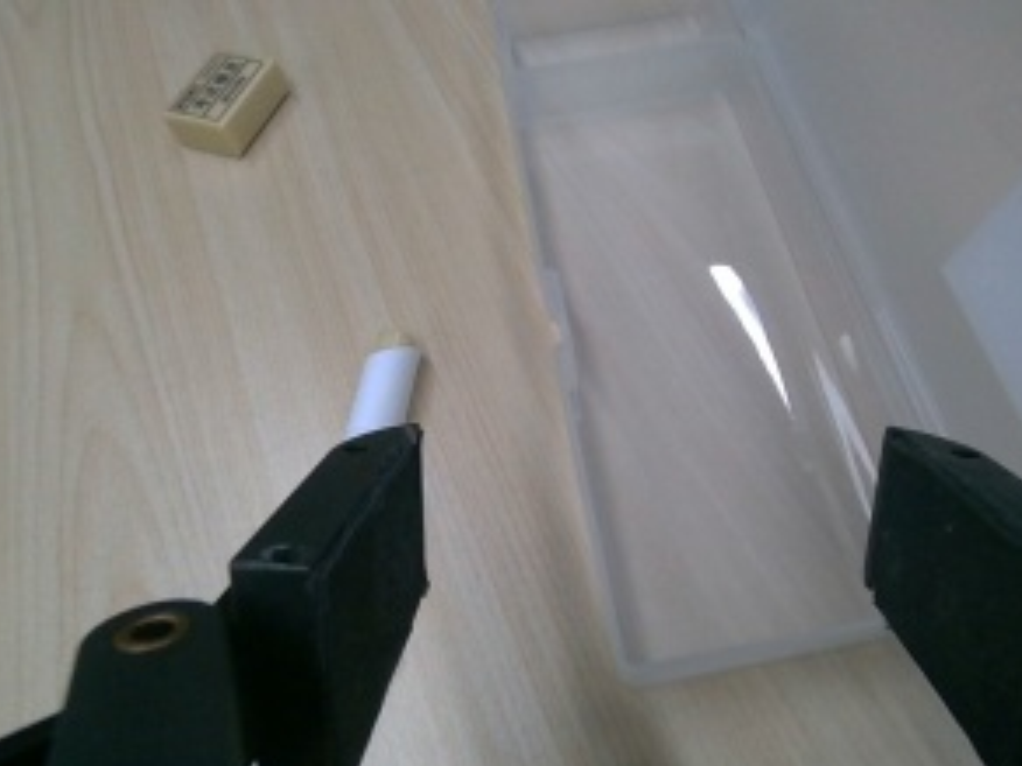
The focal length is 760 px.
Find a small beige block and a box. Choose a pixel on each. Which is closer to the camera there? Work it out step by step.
Small beige block: pixel (232, 96), depth ≈ 22.9 cm
Box: pixel (897, 218), depth ≈ 17.1 cm
Compare the depths: 17.1 < 22.9
Closer: box
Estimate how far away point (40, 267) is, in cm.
21.7
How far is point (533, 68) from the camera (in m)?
0.246
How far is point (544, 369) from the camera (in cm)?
19.3
